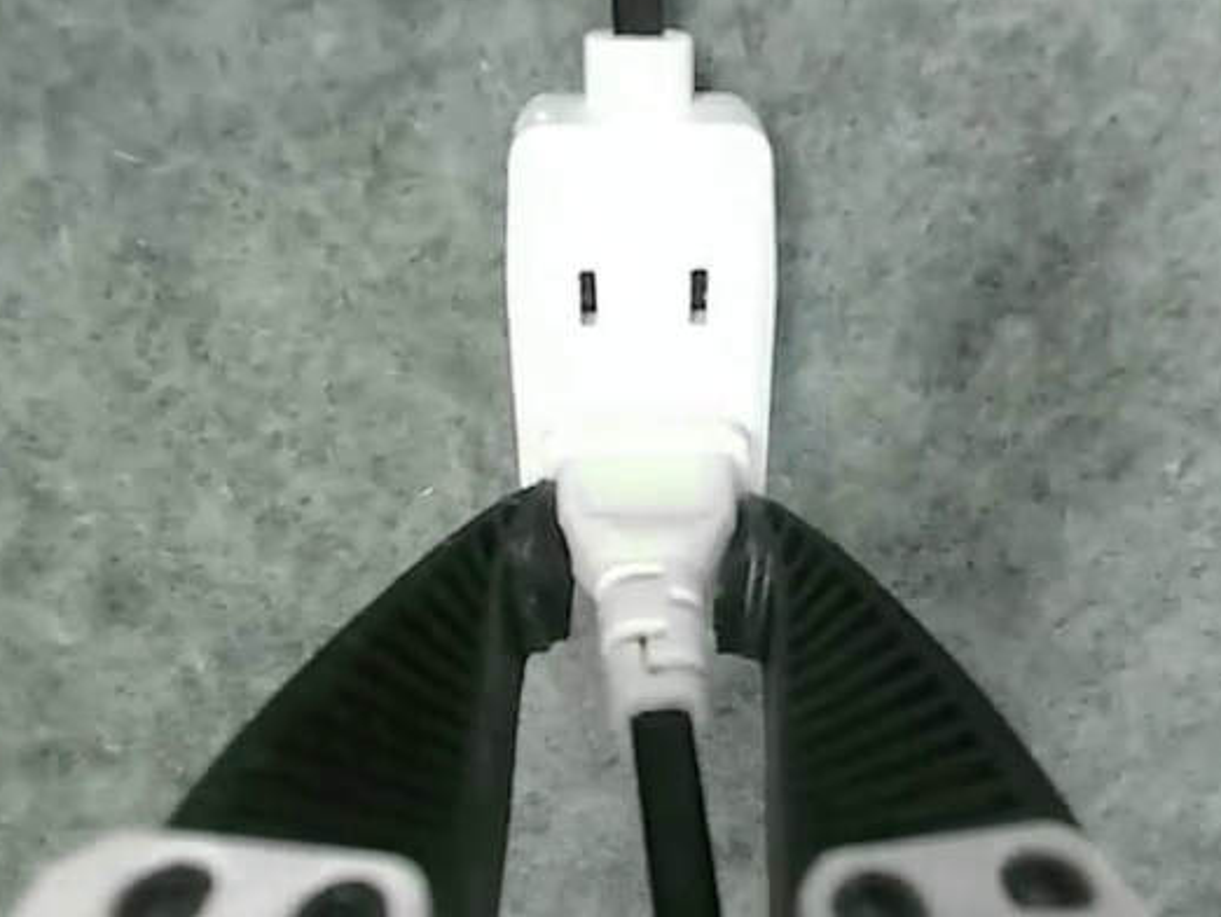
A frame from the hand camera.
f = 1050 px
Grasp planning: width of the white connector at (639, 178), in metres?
About 0.027 metres across.

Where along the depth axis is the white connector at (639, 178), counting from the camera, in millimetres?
It's 102 millimetres away.

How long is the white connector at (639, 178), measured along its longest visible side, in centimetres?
6.5 centimetres or so.

